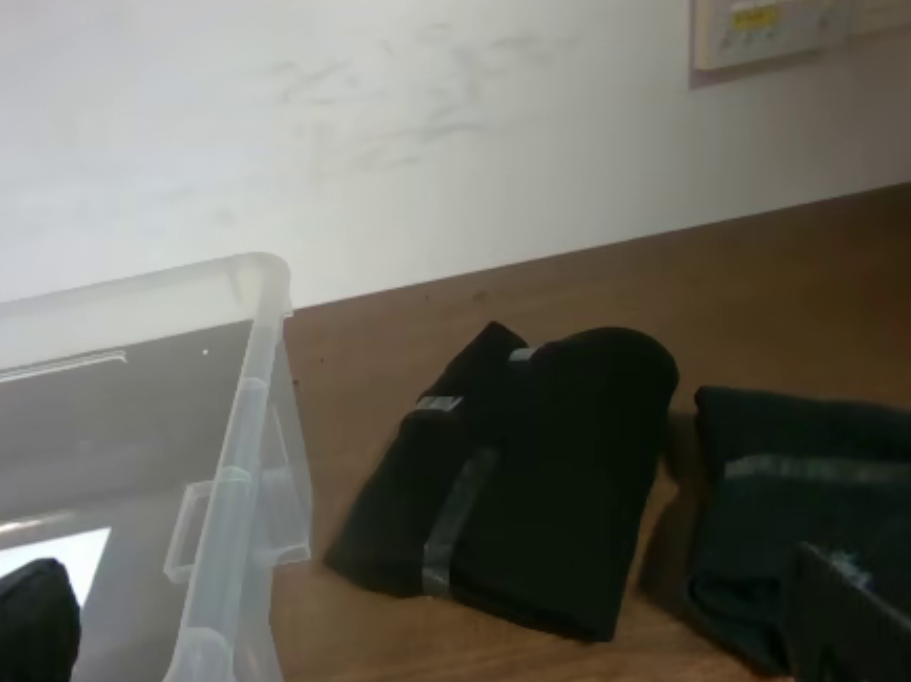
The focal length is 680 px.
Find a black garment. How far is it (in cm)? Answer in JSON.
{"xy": [561, 424], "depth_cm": 33.5}
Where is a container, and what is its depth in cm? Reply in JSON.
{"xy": [61, 424], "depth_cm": 38.5}
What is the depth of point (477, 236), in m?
0.624
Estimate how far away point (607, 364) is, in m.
0.371
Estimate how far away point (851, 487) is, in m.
0.282
